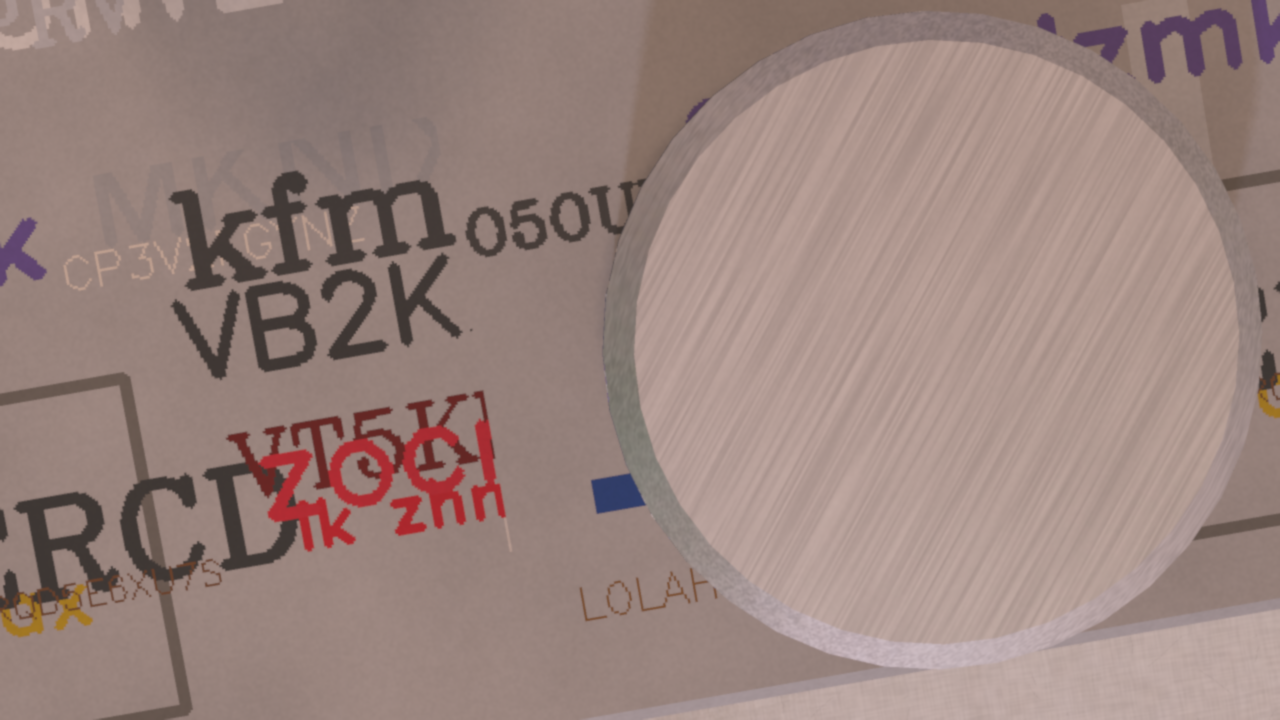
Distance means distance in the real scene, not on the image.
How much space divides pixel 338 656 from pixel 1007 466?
3.99 inches

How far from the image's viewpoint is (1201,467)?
0.974 ft

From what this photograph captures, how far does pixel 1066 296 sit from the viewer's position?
0.296 meters

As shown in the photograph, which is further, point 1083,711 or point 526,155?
point 1083,711

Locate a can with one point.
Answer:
(932,340)

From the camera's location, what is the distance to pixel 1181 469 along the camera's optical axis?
0.974ft

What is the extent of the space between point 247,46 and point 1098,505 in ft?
0.439

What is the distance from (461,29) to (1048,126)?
8.6cm

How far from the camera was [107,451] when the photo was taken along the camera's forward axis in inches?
13.05

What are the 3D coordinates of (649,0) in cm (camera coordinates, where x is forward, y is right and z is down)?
(32.8, 0.1, -5.1)

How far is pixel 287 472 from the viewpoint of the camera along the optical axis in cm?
33.2

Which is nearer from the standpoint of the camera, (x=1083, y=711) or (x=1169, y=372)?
(x=1169, y=372)

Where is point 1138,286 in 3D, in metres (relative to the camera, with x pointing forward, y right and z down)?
(0.296, 0.063, -0.009)

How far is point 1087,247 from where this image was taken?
0.969ft

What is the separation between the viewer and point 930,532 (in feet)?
0.975

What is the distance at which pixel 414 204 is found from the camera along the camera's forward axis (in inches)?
12.98

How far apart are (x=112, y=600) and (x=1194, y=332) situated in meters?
0.155
